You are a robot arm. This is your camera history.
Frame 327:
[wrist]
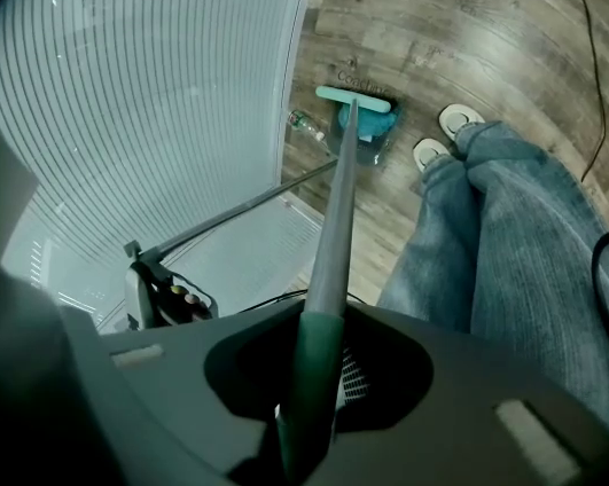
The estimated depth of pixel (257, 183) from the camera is 93.8 cm.
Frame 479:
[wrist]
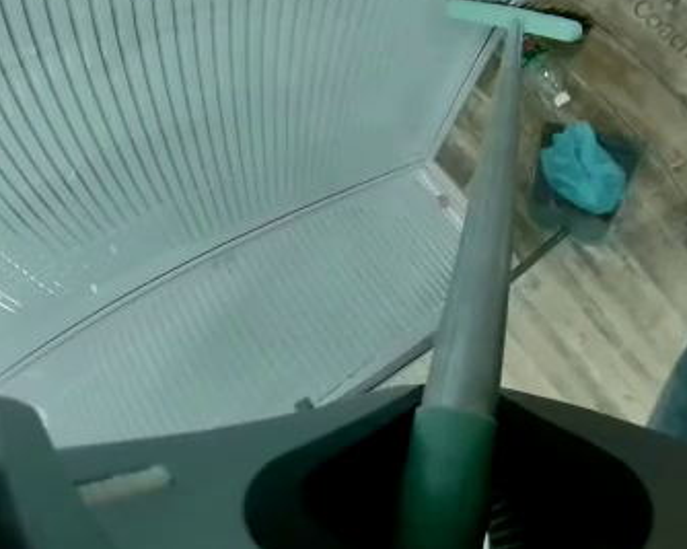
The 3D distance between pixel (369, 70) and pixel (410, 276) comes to 49.7 cm.
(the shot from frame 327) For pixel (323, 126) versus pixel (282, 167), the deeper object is pixel (282, 167).
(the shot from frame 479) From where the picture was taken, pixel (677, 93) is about 27.4 cm away.
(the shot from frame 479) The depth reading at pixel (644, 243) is 46.3 cm.
